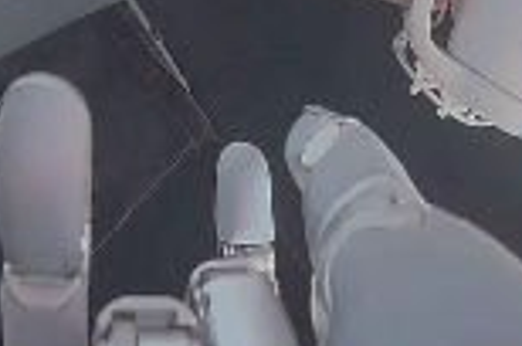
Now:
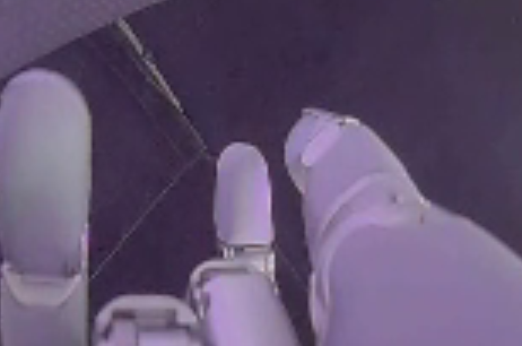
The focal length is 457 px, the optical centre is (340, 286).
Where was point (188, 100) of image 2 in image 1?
[195, 79]
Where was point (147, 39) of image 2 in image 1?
[156, 18]
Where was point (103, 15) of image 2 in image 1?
out of view
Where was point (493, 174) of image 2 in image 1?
[494, 165]
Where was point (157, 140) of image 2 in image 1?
[164, 118]
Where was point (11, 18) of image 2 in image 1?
out of view
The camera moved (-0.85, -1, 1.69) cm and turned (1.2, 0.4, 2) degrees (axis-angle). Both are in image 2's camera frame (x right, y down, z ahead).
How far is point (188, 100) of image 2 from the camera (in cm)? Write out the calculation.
In image 1: (195, 79)
Lens distortion: too large to triangulate
Depth ~ 102.5 cm
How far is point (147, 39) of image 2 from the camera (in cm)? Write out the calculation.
In image 1: (156, 18)
Lens distortion: too large to triangulate
Depth ~ 97.0 cm
